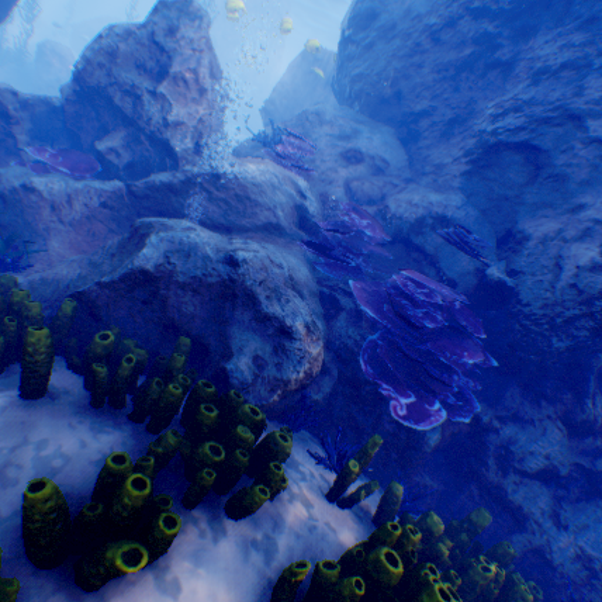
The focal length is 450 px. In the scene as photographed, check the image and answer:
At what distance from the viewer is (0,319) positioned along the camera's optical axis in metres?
4.01

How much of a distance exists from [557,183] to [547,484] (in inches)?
160

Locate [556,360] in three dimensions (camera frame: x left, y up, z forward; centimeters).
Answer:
(-305, -71, 532)

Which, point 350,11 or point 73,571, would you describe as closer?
point 73,571

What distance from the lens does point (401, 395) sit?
4.93m

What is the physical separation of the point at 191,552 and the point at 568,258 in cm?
504

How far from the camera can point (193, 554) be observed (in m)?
2.99

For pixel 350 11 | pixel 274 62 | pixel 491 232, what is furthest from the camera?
pixel 274 62

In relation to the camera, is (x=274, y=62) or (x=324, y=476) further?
(x=274, y=62)

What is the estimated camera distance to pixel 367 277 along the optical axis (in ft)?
24.2

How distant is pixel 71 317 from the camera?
4475 millimetres

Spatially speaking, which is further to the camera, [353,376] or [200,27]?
[200,27]

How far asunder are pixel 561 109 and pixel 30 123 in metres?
9.62

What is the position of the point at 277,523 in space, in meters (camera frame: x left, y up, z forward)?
(0.18, -1.73, 3.53)

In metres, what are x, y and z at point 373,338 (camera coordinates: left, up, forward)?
(-0.94, -0.48, 5.82)

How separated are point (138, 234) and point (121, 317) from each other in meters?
1.05

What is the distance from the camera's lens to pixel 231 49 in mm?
36578

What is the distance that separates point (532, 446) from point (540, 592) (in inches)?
60.3

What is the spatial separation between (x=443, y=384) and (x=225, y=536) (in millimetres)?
3130

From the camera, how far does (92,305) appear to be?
4682 mm

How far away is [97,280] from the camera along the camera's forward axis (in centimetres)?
466

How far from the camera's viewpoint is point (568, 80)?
6476 mm

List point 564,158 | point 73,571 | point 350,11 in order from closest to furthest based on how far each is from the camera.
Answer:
point 73,571 < point 564,158 < point 350,11
